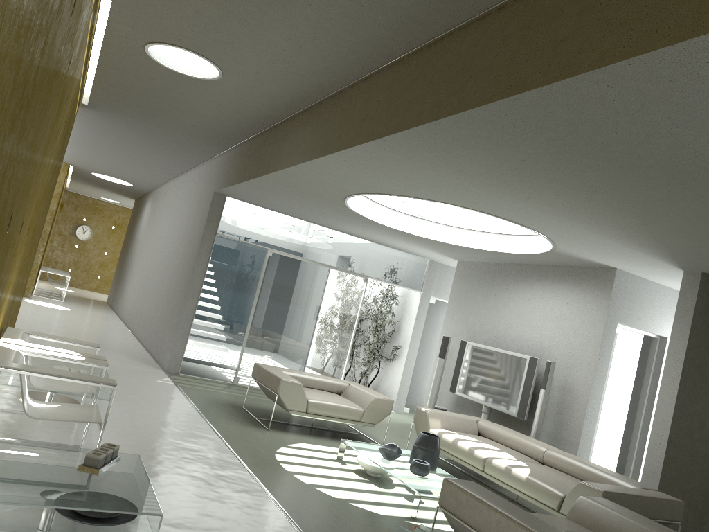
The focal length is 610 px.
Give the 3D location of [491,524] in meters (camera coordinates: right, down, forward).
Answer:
(0.76, 1.44, 3.41)

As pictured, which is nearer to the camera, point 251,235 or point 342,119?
point 342,119

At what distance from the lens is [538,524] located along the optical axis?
130 inches

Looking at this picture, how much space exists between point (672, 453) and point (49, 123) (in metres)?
6.15

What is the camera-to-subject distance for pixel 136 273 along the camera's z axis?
1451cm

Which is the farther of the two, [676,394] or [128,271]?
[128,271]

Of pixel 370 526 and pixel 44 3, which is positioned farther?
pixel 370 526

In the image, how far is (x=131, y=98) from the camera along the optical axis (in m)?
7.33

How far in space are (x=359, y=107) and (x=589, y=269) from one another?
406 cm

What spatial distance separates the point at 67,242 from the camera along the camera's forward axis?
21.9m

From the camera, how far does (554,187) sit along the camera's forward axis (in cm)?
455

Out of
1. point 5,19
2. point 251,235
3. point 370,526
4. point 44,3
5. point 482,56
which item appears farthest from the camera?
point 251,235

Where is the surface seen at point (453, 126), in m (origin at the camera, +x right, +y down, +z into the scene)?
(0.61, -0.86, 3.79)

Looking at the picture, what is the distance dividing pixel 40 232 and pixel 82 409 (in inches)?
165

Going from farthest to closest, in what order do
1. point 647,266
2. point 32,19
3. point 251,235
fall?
point 251,235, point 647,266, point 32,19

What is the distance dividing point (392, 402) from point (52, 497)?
4.92 m

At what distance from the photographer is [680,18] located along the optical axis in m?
2.32

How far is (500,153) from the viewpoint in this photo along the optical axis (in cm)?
408

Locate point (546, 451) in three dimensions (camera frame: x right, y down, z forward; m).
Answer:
(1.98, 1.92, 6.34)

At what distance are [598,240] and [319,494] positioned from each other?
3.51 metres

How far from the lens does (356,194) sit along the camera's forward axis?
6616mm

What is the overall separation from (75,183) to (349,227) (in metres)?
13.0

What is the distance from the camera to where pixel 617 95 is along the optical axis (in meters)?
2.84
